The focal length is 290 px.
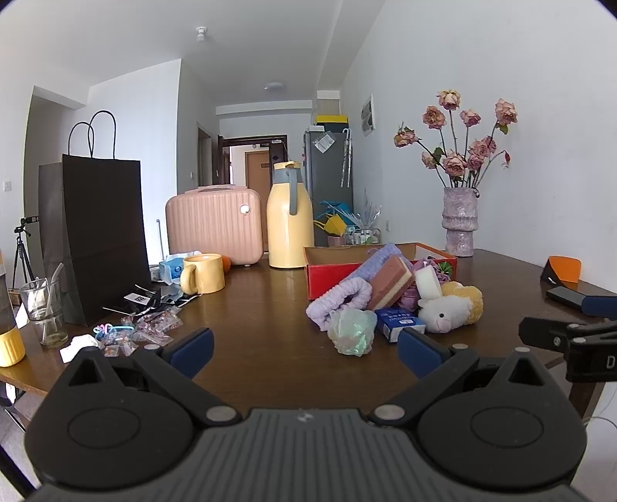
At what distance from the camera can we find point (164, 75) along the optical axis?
8.201 ft

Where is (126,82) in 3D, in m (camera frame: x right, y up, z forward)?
(-2.144, 2.084, 2.450)

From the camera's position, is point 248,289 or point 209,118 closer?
point 248,289

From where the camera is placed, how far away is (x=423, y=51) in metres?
1.256

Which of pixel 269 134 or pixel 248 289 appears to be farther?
pixel 269 134

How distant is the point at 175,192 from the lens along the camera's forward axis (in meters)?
2.785

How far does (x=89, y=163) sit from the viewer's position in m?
0.426

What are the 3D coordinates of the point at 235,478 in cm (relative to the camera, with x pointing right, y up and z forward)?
(-1.2, -3.8, 3.8)

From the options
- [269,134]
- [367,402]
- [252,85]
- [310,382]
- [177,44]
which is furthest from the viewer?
[269,134]

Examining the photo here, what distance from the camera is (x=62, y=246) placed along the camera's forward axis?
383 millimetres

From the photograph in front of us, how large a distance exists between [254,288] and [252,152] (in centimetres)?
497.7

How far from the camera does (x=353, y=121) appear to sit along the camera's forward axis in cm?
307.1

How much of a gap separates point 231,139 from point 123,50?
110.57 inches

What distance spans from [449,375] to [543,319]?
0.123 metres

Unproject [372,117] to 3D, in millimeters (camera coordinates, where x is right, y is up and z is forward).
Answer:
(596, 1270, 2357)

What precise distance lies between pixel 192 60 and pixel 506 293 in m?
3.615

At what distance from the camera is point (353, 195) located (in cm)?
342.9

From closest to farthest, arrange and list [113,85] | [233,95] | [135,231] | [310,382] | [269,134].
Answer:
1. [310,382]
2. [135,231]
3. [113,85]
4. [233,95]
5. [269,134]

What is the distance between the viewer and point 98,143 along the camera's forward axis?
2553 millimetres

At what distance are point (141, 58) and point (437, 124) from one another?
3245mm

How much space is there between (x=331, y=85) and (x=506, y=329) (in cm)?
402.4

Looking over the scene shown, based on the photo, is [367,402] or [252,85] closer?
[367,402]

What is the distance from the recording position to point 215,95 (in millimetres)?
3812
